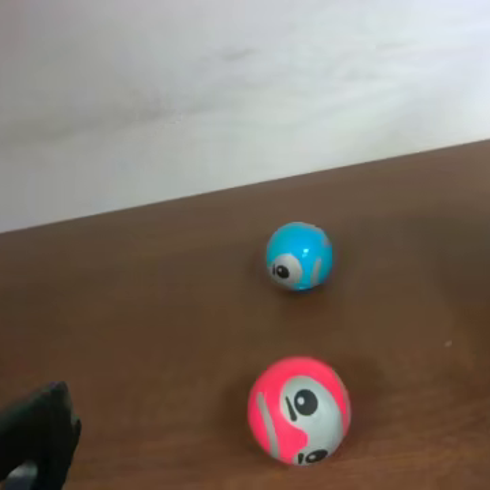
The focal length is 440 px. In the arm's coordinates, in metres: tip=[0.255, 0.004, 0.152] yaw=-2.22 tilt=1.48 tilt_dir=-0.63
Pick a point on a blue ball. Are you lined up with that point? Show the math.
Blue ball: at (298, 257)
Where the gripper would land, going straight down: below the image
Offset right in the image ≈ -0.015 m
Offset up in the image ≈ 0.243 m
Image right, in the arm's axes = (cos(yaw), sin(yaw)) = (cos(-2.22), sin(-2.22)) = (-0.605, -0.797)
Image up, in the arm's axes = (-sin(yaw), cos(yaw)) = (0.797, -0.605)
Move = offset right × image right + offset up × image up = -0.015 × (-0.605, -0.797) + 0.243 × (0.797, -0.605) = (0.203, -0.135) m
Goal = tip + move = (0.255, 0.004) + (0.203, -0.135) = (0.458, -0.131) m
Length of the move = √(0.203² + (-0.135)²) = 0.244 m
Lined up (within 0.02 m)? 0.244 ≥ 0.02, so no
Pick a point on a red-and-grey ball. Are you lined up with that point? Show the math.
Red-and-grey ball: at (298, 413)
Where the gripper would land, going straight down: below the image
Offset right in the image ≈ -0.016 m
Offset up in the image ≈ 0.084 m
Image right, in the arm's axes = (cos(yaw), sin(yaw)) = (cos(-2.22), sin(-2.22)) = (-0.605, -0.797)
Image up, in the arm's axes = (-sin(yaw), cos(yaw)) = (0.797, -0.605)
Move = offset right × image right + offset up × image up = -0.016 × (-0.605, -0.797) + 0.084 × (0.797, -0.605) = (0.077, -0.038) m
Goal = tip + move = (0.255, 0.004) + (0.077, -0.038) = (0.332, -0.034) m
Length of the move = √(0.077² + (-0.038)²) = 0.086 m
Lined up (within 0.02 m)? 0.086 ≥ 0.02, so no
